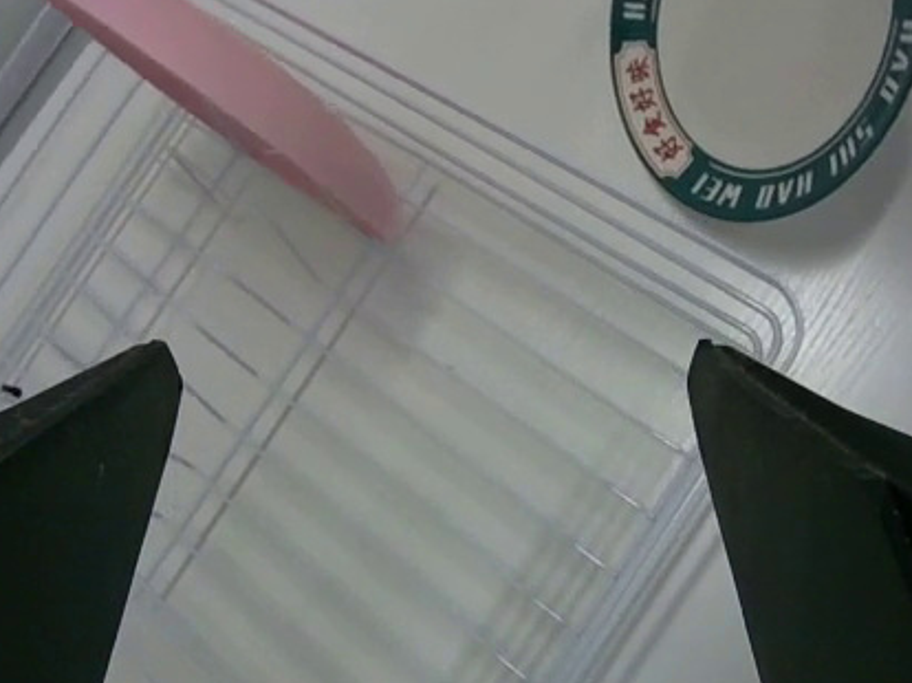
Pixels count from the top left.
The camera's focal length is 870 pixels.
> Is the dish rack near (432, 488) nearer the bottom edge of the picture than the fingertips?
yes
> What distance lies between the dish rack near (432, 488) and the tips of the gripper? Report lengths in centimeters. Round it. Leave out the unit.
29
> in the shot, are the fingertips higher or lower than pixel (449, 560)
higher
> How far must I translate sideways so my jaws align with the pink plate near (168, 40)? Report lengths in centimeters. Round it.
left 10
